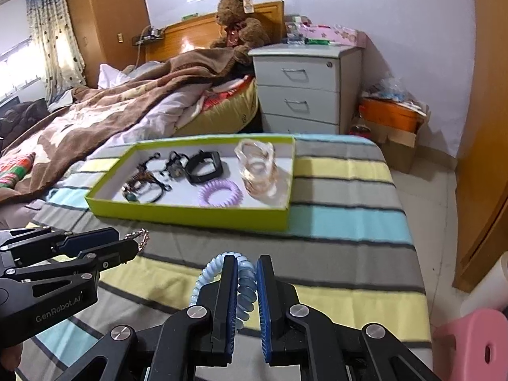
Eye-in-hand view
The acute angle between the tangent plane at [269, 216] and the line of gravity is 1 degree.
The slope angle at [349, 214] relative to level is 0 degrees.
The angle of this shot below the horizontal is 38 degrees.
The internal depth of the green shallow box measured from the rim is 31 mm.
